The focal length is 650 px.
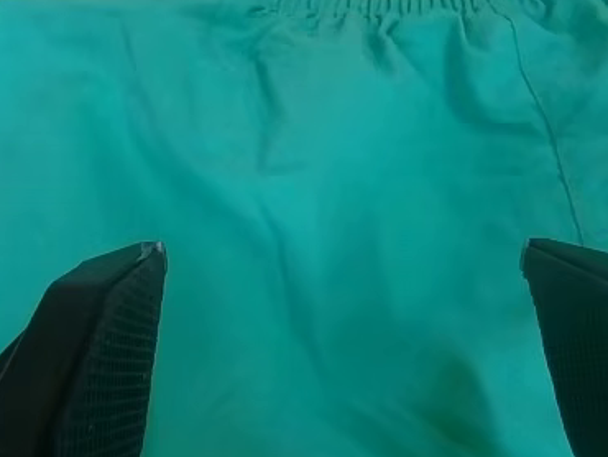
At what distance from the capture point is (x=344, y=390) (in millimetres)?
116

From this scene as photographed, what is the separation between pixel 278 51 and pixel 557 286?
0.10m

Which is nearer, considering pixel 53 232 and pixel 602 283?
pixel 602 283

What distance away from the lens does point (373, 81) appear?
6.15 inches

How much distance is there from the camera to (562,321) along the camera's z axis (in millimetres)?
91

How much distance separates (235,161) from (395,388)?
59 mm

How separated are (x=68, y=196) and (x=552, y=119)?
0.11 metres

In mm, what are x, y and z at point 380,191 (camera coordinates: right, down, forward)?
(17, -8, 142)

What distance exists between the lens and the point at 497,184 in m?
0.14

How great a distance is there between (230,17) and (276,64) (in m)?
0.02

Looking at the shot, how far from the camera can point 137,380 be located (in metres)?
0.09

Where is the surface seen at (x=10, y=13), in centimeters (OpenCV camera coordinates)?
(-7.4, -5.4, 15.9)

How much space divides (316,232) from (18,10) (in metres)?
0.10

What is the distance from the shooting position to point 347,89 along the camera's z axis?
0.503 feet

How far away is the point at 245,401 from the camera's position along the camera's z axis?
0.371ft

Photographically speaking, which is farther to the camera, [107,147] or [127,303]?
[107,147]

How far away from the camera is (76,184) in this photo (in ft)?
0.46

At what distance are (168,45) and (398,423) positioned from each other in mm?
105

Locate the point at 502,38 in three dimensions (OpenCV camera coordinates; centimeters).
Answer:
(5.1, -4.9, 16.3)

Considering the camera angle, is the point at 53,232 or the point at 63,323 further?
the point at 53,232

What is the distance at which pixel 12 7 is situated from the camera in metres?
0.16
